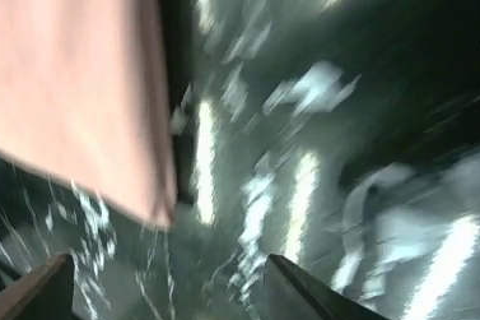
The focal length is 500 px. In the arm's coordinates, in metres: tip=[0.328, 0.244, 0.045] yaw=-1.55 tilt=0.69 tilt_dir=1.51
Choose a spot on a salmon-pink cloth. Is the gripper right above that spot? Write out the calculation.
Salmon-pink cloth: pixel (3, 3)
Going straight down, the gripper lands at: (242, 188)
Gap right in the picture ≈ -0.078 m
Gap up in the picture ≈ 0.052 m
Picture right, in the arm's axes = (cos(yaw), sin(yaw)) = (cos(-1.55), sin(-1.55)) = (0.021, -1.000)
Picture up, in the arm's axes = (-sin(yaw), cos(yaw)) = (1.000, 0.021)
Move = gap right · picture right + gap up · picture up = -0.078 · (0.021, -1.000) + 0.052 · (1.000, 0.021) = (0.050, 0.079) m
Goal = tip + move = (0.328, 0.244) + (0.050, 0.079) = (0.378, 0.323) m
Distance to move = √(0.050² + 0.079²) = 0.093 m
Lined up (within 0.02 m)? 0.093 ≥ 0.02, so no
